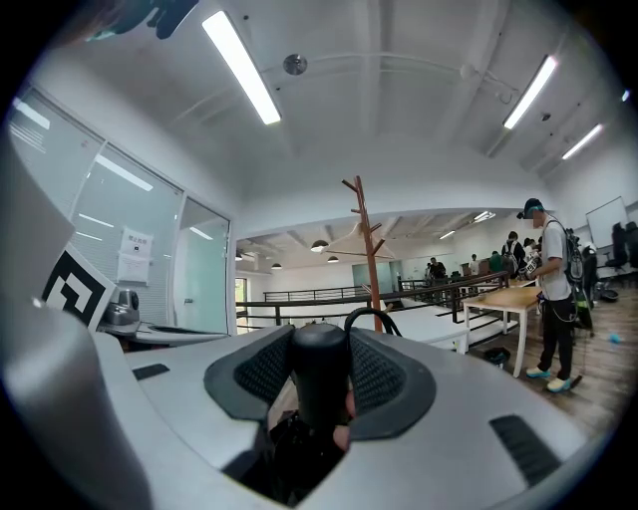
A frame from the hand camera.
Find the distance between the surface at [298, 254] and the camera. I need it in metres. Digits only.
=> 6.75
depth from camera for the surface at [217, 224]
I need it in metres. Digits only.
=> 2.13
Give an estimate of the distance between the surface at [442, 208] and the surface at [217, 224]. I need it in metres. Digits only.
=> 3.54
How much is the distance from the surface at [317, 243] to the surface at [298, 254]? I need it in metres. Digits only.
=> 3.13
